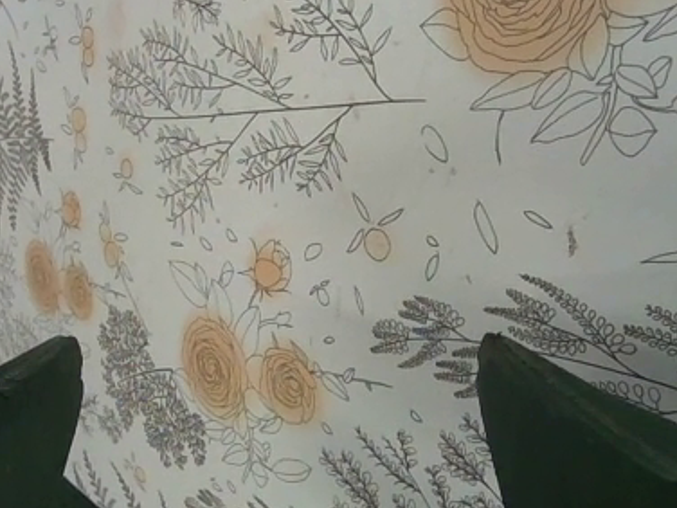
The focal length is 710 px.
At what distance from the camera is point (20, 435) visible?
0.359ft

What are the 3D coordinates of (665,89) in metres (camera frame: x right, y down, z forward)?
(0.063, -0.032, 0.141)

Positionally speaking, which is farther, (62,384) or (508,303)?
(508,303)

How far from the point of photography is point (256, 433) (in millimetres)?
250

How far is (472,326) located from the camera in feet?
0.591

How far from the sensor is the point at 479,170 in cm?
17.2

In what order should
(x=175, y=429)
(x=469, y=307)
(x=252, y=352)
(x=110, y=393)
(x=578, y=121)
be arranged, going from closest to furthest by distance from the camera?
(x=578, y=121) < (x=469, y=307) < (x=252, y=352) < (x=175, y=429) < (x=110, y=393)

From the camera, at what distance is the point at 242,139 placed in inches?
9.05

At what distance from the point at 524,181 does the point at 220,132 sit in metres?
0.112

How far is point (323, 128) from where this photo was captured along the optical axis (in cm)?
20.4

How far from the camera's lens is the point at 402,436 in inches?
7.97

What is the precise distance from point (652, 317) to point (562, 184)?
0.033m

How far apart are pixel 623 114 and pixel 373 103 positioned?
66mm

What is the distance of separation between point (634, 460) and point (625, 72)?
8.9cm

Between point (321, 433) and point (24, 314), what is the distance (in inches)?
9.16

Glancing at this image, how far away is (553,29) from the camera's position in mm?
154

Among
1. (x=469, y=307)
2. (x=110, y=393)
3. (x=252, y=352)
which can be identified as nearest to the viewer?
(x=469, y=307)

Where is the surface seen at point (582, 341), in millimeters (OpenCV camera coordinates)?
(54, 19, 161)

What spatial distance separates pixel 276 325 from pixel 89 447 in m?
0.177

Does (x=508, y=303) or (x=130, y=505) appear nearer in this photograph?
(x=508, y=303)

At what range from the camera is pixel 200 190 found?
0.250 meters

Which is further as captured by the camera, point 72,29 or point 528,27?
point 72,29

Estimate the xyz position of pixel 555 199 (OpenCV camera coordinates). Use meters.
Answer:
(0.048, -0.012, 0.160)
